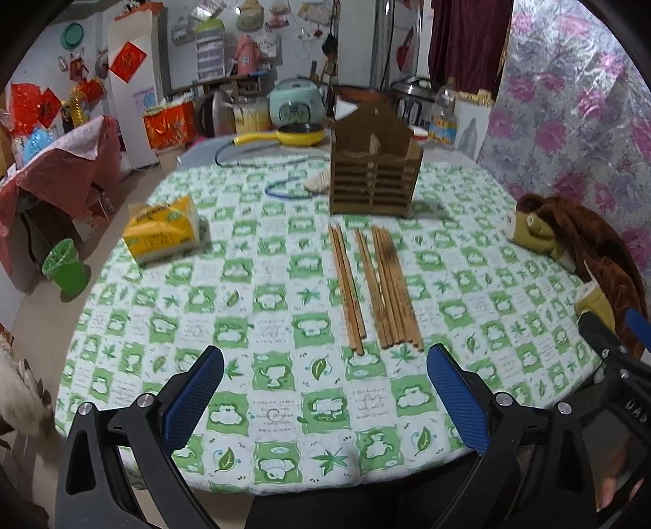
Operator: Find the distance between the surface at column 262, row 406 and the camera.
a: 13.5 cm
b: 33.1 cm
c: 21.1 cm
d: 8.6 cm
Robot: c
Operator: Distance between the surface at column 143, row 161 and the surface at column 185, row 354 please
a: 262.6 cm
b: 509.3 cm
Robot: a
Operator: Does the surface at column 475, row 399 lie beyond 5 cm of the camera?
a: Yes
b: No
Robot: a
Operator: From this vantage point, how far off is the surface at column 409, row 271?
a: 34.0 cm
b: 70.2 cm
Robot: a
